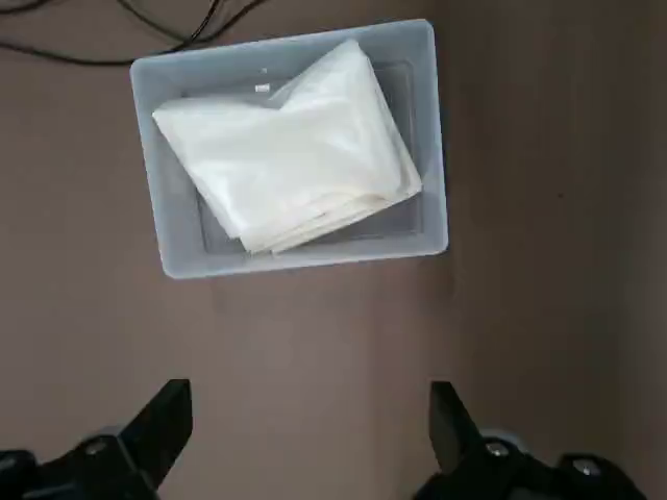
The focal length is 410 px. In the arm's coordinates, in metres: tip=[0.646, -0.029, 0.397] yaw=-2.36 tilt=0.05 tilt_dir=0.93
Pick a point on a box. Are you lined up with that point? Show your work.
Box: pixel (411, 229)
Going straight down, the gripper lands at: (347, 254)
Error right in the image ≈ 0.085 m
Error up in the image ≈ 0.033 m
Image right, in the arm's axes = (cos(yaw), sin(yaw)) = (cos(-2.36), sin(-2.36)) = (-0.710, -0.704)
Image up, in the arm's axes = (-sin(yaw), cos(yaw)) = (0.704, -0.710)
Move = error right × image right + error up × image up = 0.085 × (-0.710, -0.704) + 0.033 × (0.704, -0.710) = (-0.037, -0.083) m
Target = tip + move = (0.646, -0.029) + (-0.037, -0.083) = (0.609, -0.112) m
Length of the move = √((-0.037)² + (-0.083)²) = 0.091 m
Lined up (within 0.02 m)? 0.091 ≥ 0.02, so no
